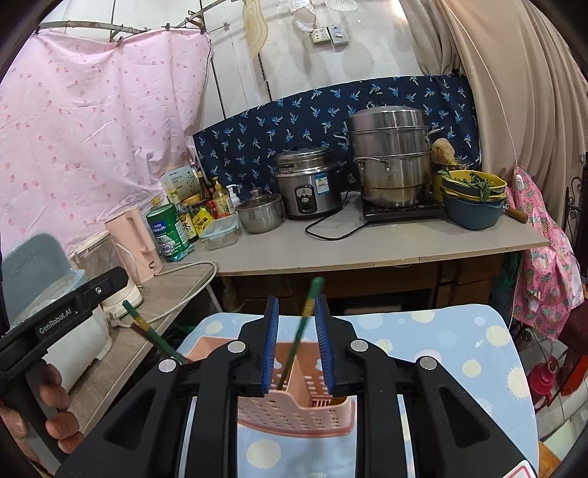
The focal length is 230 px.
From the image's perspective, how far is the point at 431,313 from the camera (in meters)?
0.37

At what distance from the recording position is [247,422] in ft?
0.82

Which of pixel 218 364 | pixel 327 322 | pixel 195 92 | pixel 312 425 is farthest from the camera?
pixel 195 92

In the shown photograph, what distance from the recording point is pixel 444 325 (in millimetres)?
332

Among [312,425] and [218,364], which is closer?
[218,364]

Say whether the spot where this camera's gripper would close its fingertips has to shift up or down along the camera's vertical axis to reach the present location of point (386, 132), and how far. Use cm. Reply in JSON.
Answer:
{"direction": "up", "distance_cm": 37.1}

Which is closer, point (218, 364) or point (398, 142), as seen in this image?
point (218, 364)

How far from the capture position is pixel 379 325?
38.7 centimetres

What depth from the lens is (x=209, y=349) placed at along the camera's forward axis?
259 millimetres

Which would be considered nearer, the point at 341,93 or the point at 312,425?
the point at 312,425

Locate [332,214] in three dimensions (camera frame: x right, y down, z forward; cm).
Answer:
(14.3, -12.3, 86.8)

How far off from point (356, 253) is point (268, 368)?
53.8 cm

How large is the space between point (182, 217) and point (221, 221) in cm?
18.4

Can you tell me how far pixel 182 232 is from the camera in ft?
2.65

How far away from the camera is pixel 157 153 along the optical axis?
86.7 cm

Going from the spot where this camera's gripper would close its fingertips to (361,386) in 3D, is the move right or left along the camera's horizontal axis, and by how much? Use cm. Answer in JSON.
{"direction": "right", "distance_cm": 2.0}

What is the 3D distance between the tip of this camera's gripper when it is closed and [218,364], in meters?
0.07

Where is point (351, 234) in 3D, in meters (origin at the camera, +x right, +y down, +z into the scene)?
(0.170, -0.038, 0.687)

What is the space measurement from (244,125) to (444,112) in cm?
95.1

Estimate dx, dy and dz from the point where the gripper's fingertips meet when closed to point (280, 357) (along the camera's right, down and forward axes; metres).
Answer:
(-0.018, 0.090, 0.109)

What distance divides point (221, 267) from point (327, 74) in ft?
3.31

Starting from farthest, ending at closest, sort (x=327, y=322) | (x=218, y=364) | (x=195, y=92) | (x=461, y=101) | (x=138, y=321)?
1. (x=195, y=92)
2. (x=461, y=101)
3. (x=138, y=321)
4. (x=327, y=322)
5. (x=218, y=364)

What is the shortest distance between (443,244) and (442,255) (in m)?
0.06

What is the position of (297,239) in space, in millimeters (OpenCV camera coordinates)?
(7, -25, 735)

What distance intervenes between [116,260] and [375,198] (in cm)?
88.7

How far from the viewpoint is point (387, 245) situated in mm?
580

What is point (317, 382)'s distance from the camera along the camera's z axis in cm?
25.5
